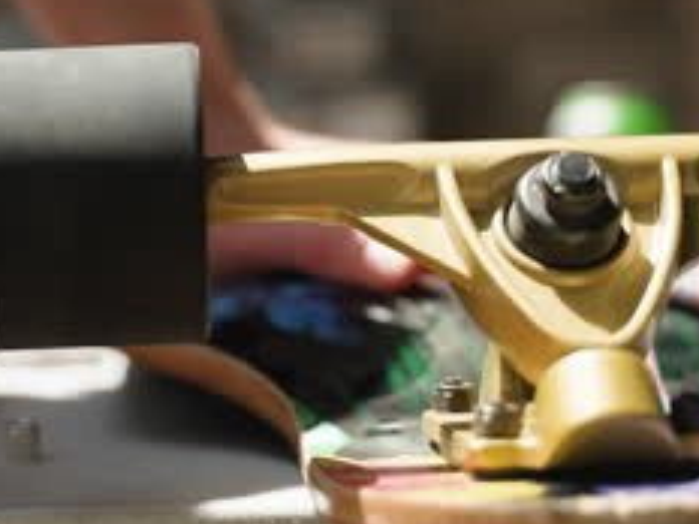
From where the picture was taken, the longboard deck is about 18 inches away.
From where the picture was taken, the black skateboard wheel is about 19 inches away.
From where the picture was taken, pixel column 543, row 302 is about 20 inches away.
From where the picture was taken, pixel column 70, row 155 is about 19 inches away.
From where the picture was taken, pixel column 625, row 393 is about 19 inches away.
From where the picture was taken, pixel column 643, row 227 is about 20 inches away.
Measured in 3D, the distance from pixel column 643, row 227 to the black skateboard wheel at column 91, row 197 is 5 inches.
